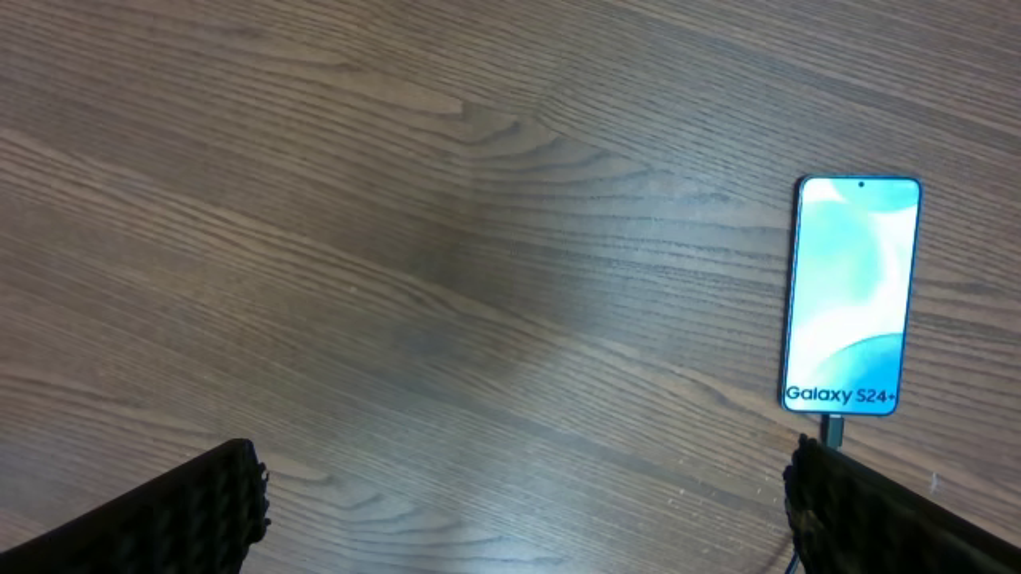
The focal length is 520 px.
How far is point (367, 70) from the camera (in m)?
0.347
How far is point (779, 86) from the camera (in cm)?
33.2
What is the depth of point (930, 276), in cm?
33.9
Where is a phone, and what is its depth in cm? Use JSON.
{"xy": [855, 224], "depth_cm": 33.0}
